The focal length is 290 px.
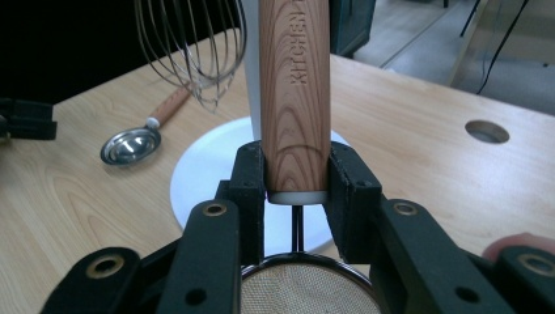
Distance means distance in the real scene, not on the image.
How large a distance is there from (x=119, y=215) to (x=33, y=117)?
0.686 feet

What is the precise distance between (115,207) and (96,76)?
842 millimetres

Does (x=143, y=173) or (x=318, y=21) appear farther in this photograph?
(x=143, y=173)

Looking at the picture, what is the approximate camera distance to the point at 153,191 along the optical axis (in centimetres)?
31.3

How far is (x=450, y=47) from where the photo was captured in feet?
6.591

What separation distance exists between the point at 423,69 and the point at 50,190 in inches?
78.37

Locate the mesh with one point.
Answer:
(305, 289)

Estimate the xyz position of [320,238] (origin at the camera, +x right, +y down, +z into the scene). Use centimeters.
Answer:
(3.8, 7.3, 25.2)

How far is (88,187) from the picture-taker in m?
0.322

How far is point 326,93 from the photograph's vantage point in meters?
0.099

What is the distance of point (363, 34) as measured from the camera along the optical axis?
79.37 inches

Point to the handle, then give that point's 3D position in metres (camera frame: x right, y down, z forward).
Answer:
(295,85), at (0.006, -0.023, 0.094)

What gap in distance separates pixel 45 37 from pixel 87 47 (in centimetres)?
10.4

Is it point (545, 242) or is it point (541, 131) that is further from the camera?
point (541, 131)

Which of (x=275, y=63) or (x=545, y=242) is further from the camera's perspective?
(x=545, y=242)

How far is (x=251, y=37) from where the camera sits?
0.206 metres

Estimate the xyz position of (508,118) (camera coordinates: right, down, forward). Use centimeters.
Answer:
(31.2, -5.2, 38.0)

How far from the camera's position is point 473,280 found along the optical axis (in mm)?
50

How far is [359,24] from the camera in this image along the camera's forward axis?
1.895 metres
